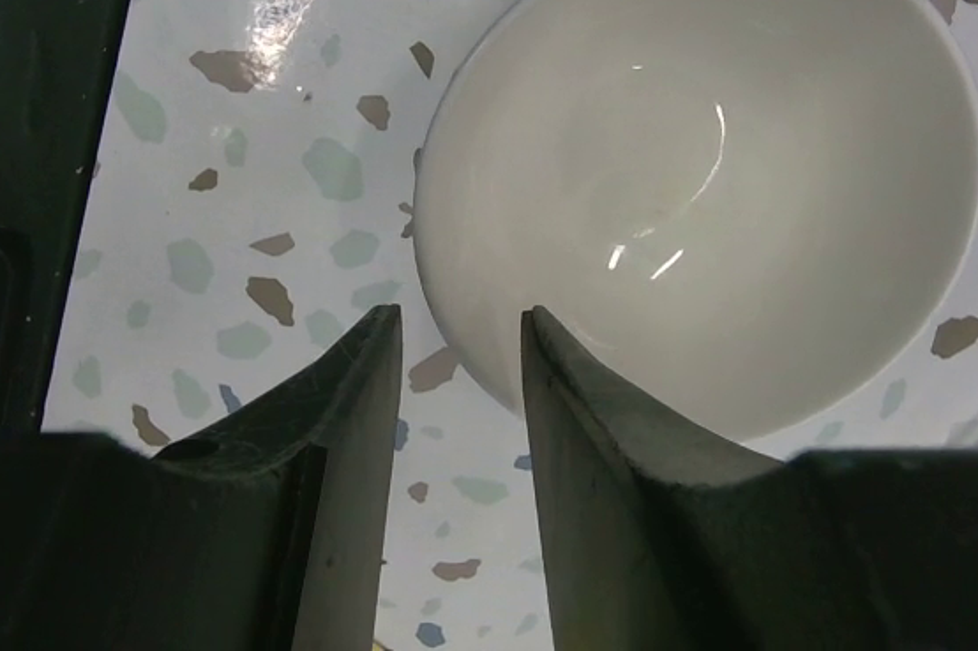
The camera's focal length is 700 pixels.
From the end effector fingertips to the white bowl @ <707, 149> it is 8.9 cm.
